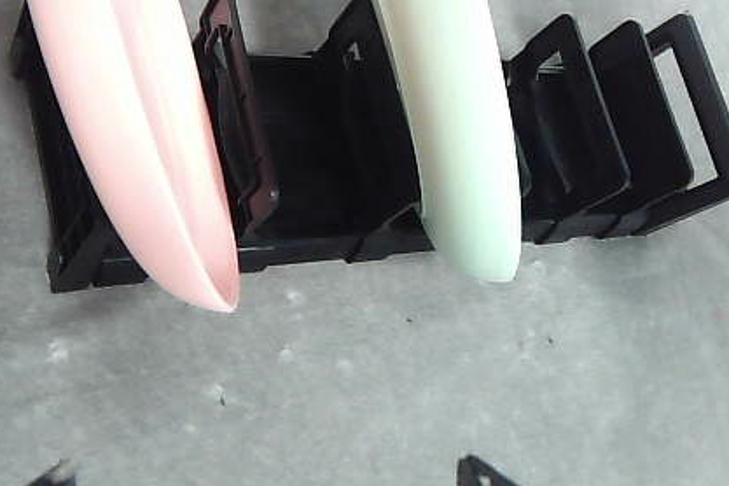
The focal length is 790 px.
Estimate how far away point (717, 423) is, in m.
0.509
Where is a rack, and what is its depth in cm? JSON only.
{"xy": [308, 172], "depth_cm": 41.8}
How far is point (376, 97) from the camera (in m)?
0.381
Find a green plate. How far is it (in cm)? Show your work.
Position in the image: (439, 67)
Endpoints: (397, 88), (500, 61)
Size in pixels = √((500 - 397)² + (88 - 61)²) = 106 px
True size ≈ 4.2 cm
Depth = focal length · true size / size in pixels = 790 · 4.2 / 106 = 31.3 cm
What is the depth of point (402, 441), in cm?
40.6
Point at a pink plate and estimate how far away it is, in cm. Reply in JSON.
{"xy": [124, 84], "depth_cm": 21.5}
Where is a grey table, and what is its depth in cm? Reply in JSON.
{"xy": [273, 399], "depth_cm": 38.3}
